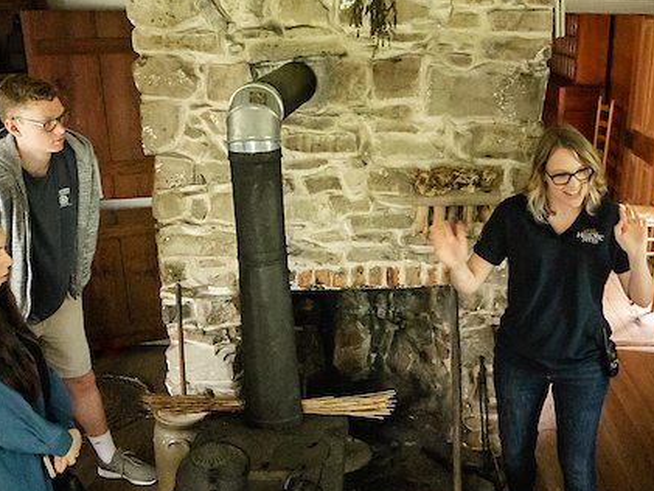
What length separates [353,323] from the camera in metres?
3.91

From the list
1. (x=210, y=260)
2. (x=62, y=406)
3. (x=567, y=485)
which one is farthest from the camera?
(x=210, y=260)

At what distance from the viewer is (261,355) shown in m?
2.67

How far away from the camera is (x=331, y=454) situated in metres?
2.60

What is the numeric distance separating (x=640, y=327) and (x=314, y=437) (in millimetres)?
3408

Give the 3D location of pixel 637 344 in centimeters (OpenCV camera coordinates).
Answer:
(194, 62, 510)

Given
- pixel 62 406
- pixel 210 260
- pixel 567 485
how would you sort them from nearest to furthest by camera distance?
1. pixel 62 406
2. pixel 567 485
3. pixel 210 260

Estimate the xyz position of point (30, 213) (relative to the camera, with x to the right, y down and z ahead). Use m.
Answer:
(-1.11, -0.11, 3.21)

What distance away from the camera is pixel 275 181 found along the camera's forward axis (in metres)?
2.55

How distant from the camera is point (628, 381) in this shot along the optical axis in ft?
15.0

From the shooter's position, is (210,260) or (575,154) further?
(210,260)

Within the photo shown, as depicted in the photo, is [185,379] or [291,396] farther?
[185,379]

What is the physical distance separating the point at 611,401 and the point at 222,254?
7.32 feet

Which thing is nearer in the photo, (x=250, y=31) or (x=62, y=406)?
(x=62, y=406)

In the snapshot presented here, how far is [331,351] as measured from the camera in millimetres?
3930

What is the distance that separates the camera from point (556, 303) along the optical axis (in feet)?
8.93

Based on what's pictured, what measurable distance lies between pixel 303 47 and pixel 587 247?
141 centimetres

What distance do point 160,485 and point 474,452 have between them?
1425mm

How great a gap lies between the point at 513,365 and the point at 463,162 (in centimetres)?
99

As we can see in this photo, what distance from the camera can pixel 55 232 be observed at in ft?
10.9

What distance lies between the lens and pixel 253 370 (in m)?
2.70

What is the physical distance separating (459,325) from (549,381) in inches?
24.2

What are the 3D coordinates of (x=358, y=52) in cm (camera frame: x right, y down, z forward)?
(13, -75, 340)
